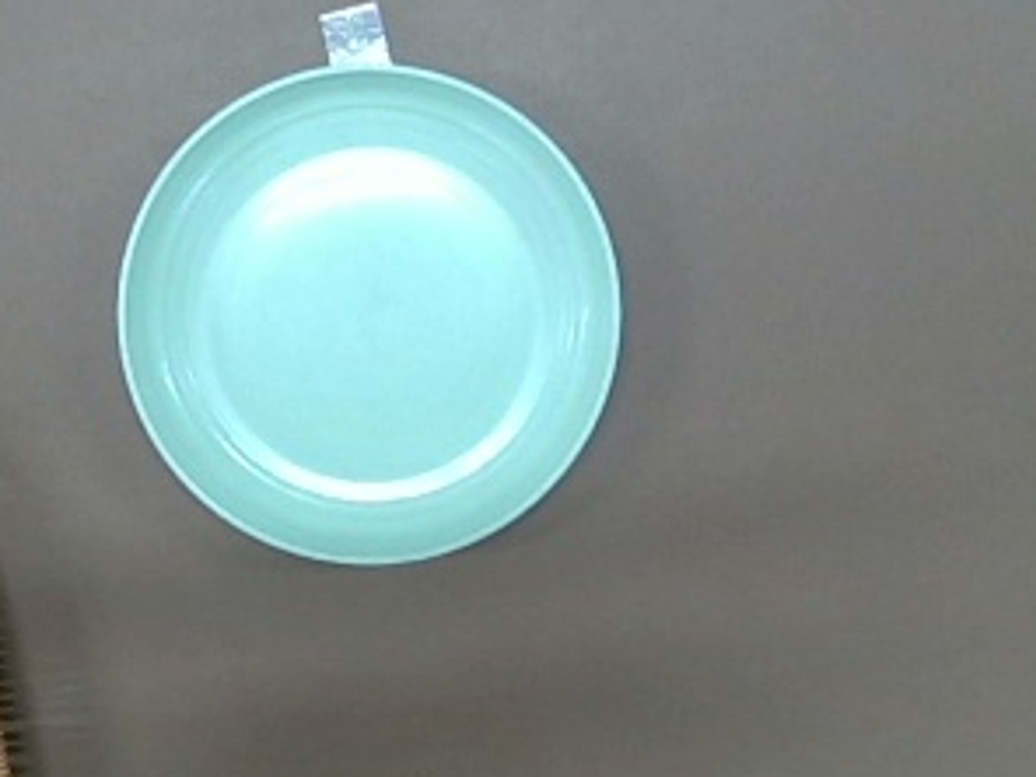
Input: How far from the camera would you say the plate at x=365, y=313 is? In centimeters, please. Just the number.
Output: 55
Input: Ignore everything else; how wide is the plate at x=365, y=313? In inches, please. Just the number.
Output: 8
